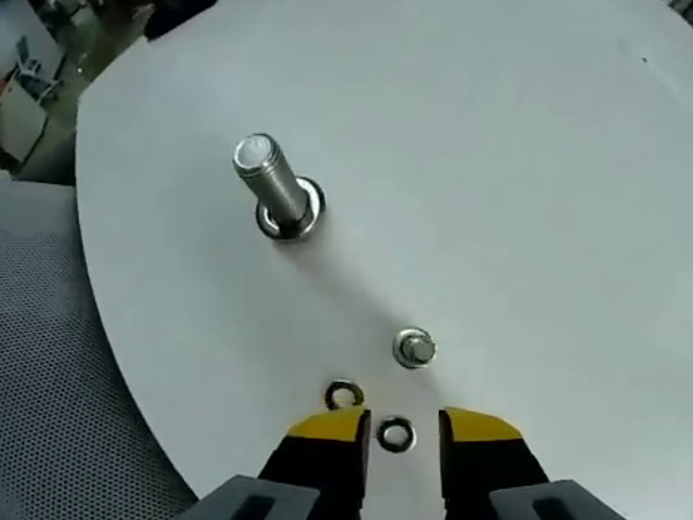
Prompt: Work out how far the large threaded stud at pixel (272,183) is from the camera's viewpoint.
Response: 12.2cm

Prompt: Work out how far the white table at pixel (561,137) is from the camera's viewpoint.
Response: 16.9cm

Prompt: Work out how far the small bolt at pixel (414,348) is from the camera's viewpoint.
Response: 14.8cm

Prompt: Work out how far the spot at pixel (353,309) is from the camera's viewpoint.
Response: 15.7cm

